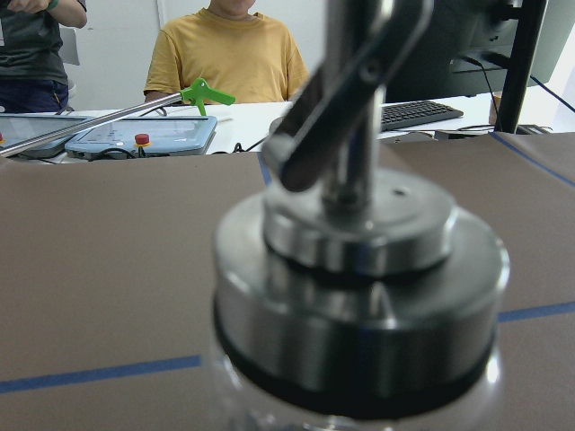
From the camera, how far is pixel [326, 139]? No need to be exact. Reply in plain English. Answer: Roughly 154 mm from the viewpoint.
Give the 3D distance separating pixel [326, 139] and pixel [506, 300]. No need to be exact. Reply in plain English. Answer: Close to 278 mm.
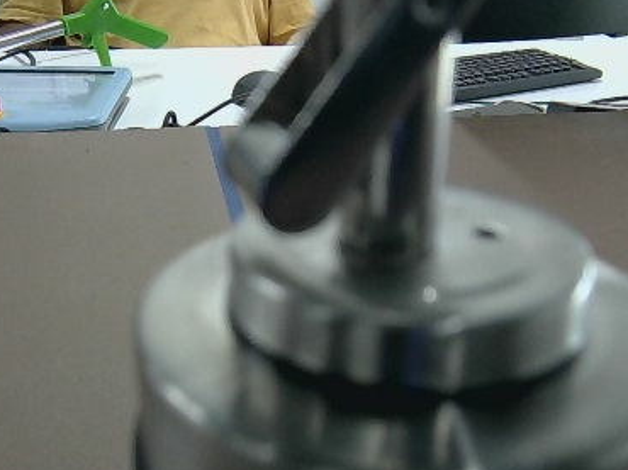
From the camera, how far is pixel [207, 34]? No need to be exact. Reply in plain English. Answer: Roughly 1432 mm from the viewpoint.
Give the 3D distance separating pixel [267, 290] and pixel [513, 179]. No need to be exact. Reply in plain English. Answer: Close to 423 mm.
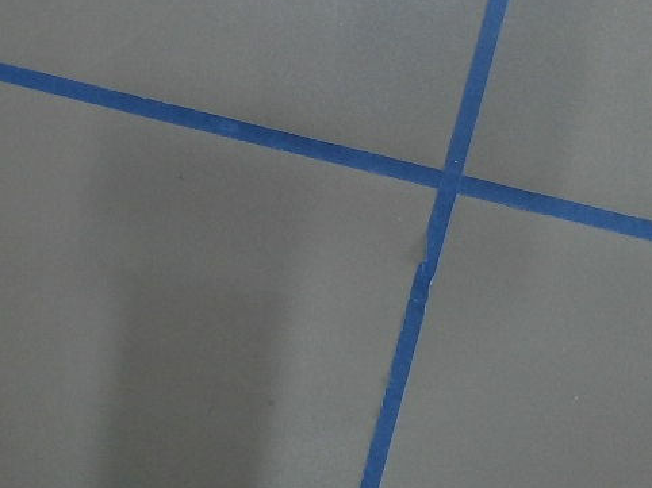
From the camera, how far is pixel [103, 238]? No need to be exact. Reply in plain English. Answer: Roughly 338 mm from the viewpoint.
Give the 3D distance separating pixel [319, 315] and pixel [425, 367]. No need to be exact. Reply in plain English. Answer: Close to 62 mm.
